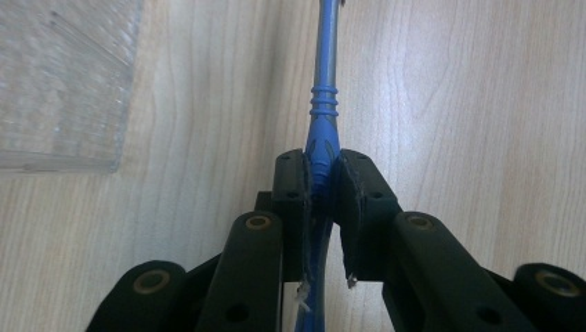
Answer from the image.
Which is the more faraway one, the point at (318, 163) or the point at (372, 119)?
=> The point at (372, 119)
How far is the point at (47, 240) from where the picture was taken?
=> 14.2cm
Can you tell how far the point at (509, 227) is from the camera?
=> 14.4cm
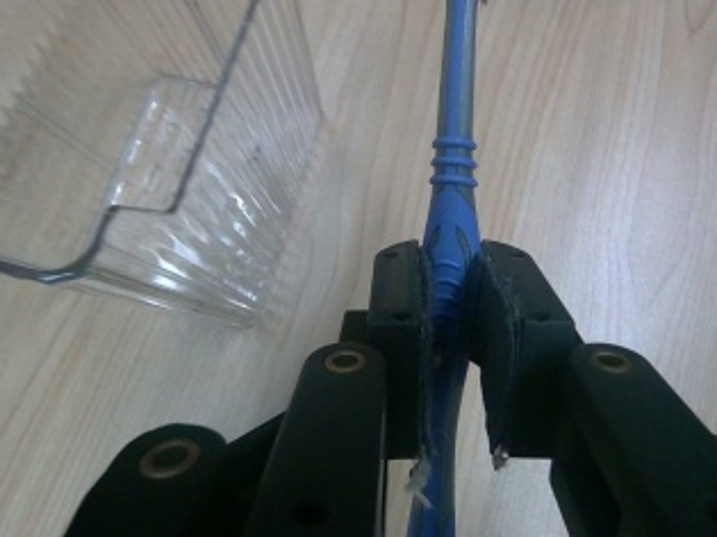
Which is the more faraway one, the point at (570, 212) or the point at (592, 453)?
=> The point at (570, 212)
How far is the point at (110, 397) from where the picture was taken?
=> 19.2cm
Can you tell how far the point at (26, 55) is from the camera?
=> 23.6cm
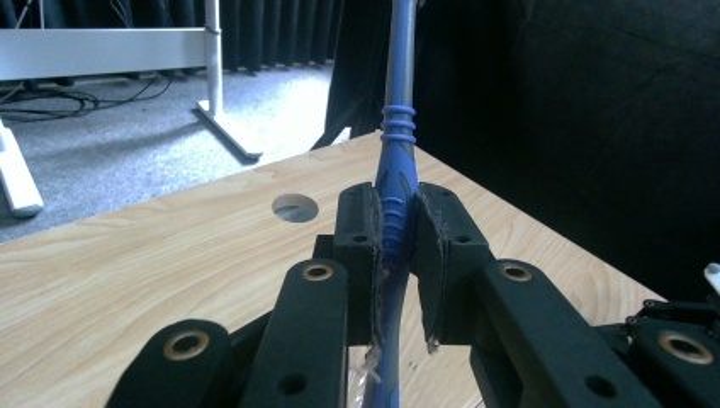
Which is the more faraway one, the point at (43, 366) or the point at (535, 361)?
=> The point at (43, 366)
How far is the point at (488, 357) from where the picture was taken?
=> 7.3cm
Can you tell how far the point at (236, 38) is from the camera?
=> 218.3cm
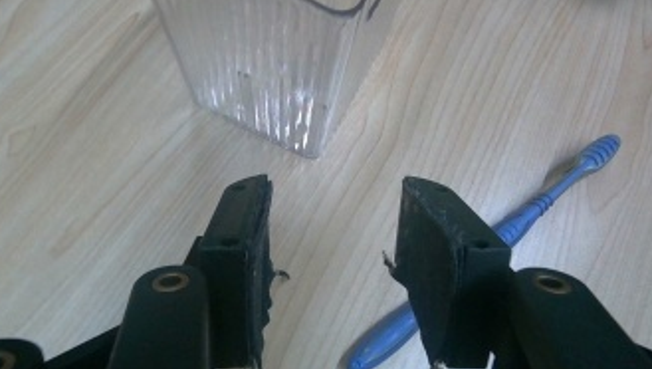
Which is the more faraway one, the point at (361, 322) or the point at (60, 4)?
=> The point at (60, 4)
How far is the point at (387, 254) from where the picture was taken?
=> 21.1cm
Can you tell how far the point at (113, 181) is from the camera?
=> 21.2cm
